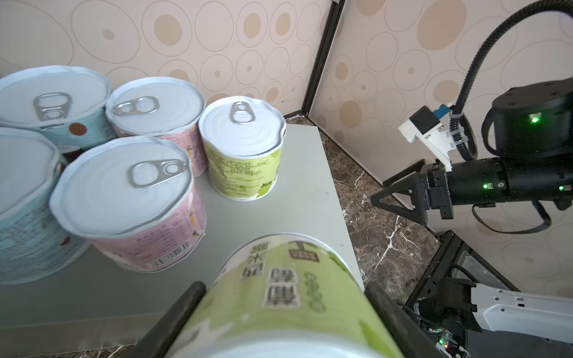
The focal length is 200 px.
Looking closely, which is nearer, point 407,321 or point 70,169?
point 407,321

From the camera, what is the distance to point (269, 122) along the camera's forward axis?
0.605 feet

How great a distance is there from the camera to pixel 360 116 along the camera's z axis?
790mm

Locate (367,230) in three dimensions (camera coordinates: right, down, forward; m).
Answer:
(0.259, 0.149, 0.626)

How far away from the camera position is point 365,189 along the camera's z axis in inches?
28.50

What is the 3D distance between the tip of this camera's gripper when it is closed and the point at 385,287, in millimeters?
564

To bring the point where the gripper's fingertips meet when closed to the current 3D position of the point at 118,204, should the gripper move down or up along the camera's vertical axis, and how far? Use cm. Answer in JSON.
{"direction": "up", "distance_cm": 3.7}

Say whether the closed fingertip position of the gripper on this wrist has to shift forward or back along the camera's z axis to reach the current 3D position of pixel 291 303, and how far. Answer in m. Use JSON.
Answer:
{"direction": "back", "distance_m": 0.035}

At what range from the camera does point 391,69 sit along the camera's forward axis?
64.6 cm

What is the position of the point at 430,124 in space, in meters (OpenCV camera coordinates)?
(0.211, -0.074, 0.289)

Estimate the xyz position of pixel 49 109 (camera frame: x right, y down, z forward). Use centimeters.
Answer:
(-17.2, -4.8, 14.7)

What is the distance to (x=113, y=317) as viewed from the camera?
13.4 centimetres

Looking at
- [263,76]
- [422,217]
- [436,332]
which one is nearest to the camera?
[422,217]

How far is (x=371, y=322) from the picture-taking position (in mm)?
63

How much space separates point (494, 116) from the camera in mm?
233

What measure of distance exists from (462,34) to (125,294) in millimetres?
780

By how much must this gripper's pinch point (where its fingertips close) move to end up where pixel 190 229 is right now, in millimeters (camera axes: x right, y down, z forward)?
(-68, -16, 54)

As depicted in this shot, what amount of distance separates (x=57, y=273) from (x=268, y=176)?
16.6 centimetres

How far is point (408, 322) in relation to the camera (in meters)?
0.068

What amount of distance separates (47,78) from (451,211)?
44.7 centimetres

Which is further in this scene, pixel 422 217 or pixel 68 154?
pixel 422 217

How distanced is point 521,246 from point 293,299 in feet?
2.793

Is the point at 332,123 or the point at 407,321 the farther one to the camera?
the point at 332,123

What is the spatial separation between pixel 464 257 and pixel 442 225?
0.107 metres

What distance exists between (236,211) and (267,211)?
0.030 meters

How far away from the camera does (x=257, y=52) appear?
63.5cm

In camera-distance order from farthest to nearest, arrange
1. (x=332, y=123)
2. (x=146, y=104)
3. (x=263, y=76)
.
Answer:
(x=332, y=123) → (x=263, y=76) → (x=146, y=104)
